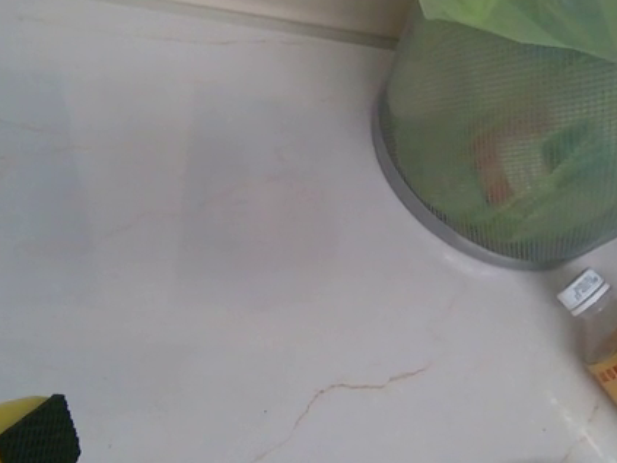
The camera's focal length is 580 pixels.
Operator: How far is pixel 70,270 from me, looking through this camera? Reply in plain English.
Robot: Its depth is about 33.5 centimeters.
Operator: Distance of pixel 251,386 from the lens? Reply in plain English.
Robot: Close to 32.6 centimeters.
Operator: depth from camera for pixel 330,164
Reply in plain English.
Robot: Around 41.6 centimeters.
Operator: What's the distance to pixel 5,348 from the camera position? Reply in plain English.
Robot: I'd say 30.7 centimeters.
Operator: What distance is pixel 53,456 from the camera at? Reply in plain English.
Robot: Around 9.3 centimeters.
